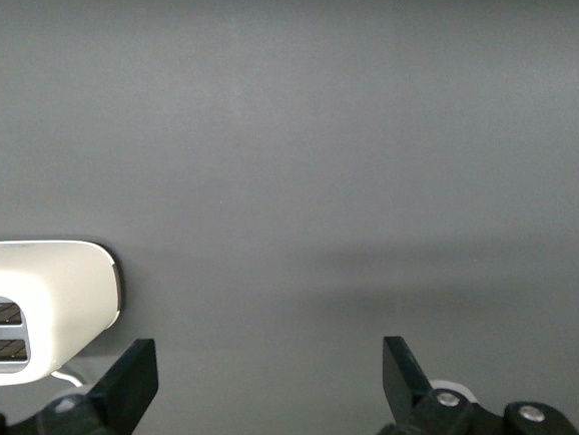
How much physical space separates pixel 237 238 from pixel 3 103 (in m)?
0.371

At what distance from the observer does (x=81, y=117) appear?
53.5 cm

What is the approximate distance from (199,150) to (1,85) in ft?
0.932

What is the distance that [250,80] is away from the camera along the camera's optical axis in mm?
518

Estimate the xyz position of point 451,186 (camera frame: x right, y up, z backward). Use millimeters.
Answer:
(224, 42, -532)

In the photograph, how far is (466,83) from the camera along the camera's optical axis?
50.9cm

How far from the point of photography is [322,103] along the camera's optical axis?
0.520m

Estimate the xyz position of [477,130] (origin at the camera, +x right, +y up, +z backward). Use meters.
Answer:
(0.254, 0.117, -0.518)

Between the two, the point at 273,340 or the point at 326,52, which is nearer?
the point at 326,52

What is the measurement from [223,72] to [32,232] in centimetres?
36.0

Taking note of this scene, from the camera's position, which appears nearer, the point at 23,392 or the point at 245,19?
the point at 245,19

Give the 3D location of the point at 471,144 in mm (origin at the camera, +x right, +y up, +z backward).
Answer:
(247, 99, -522)

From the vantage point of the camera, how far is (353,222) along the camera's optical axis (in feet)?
1.787

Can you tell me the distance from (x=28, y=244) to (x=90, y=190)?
0.111 metres

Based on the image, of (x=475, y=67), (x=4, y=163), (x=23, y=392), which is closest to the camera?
(x=475, y=67)

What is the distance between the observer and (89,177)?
54.8 cm

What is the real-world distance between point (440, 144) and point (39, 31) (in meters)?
0.559

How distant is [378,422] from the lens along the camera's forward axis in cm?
59.4

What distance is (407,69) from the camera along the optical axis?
20.03 inches

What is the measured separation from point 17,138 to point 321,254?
45.5 cm

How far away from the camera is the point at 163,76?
52.2cm

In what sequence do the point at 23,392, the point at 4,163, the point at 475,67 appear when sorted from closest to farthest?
the point at 475,67 < the point at 4,163 < the point at 23,392

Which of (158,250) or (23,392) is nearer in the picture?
(158,250)
